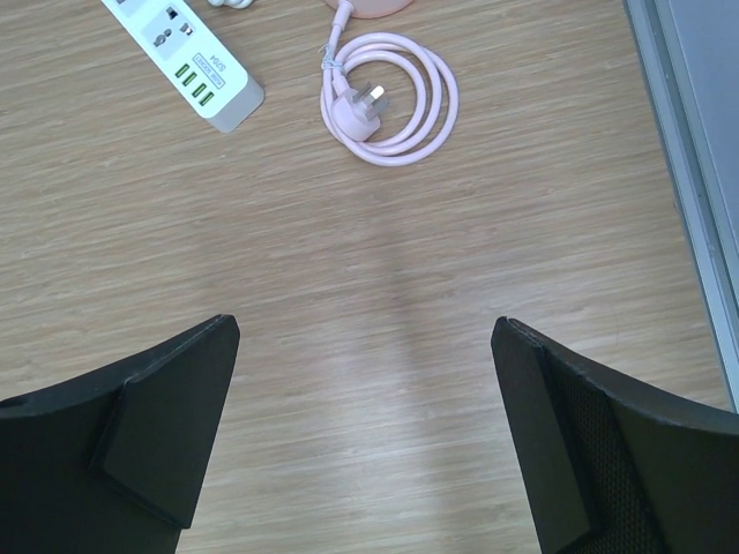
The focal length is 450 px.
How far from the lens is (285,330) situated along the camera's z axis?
0.35m

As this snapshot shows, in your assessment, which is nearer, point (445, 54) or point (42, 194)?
point (445, 54)

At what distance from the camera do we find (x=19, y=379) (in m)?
0.37

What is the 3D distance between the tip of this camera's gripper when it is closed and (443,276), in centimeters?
20.1

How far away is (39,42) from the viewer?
15.48 inches

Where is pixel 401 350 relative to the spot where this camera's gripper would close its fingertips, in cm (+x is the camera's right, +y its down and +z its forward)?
(2.5, 3.8, 19.1)

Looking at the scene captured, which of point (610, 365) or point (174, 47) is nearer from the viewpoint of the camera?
point (610, 365)

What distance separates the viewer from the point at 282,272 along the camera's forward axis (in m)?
0.35

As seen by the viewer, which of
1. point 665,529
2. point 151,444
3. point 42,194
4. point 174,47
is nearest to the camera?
point 665,529

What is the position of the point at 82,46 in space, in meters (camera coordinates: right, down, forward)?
(-0.251, -0.200, 0.389)

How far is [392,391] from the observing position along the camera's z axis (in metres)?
0.34

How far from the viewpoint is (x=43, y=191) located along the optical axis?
1.253ft

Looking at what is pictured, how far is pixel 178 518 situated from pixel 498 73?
35.5 centimetres

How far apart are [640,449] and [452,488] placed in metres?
0.29

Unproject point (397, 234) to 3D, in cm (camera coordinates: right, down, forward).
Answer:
(2.0, -3.2, 34.7)

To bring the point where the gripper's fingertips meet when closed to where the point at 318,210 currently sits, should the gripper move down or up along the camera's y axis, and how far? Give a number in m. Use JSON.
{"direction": "up", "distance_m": 0.070}

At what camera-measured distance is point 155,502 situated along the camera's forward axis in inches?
3.71

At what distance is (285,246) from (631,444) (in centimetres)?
30.7

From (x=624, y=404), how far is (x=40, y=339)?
43.4 centimetres

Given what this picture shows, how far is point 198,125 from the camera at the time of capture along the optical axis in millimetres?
372

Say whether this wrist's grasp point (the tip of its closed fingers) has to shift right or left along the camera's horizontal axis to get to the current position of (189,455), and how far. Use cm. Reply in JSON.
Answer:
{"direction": "left", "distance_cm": 4.2}

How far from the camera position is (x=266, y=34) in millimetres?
371

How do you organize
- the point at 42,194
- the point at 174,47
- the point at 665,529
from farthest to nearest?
the point at 42,194 > the point at 174,47 > the point at 665,529

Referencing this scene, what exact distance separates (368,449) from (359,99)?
0.845ft

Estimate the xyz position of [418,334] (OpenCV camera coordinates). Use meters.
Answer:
(0.036, 0.043, 0.340)

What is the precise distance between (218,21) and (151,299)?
0.783 feet
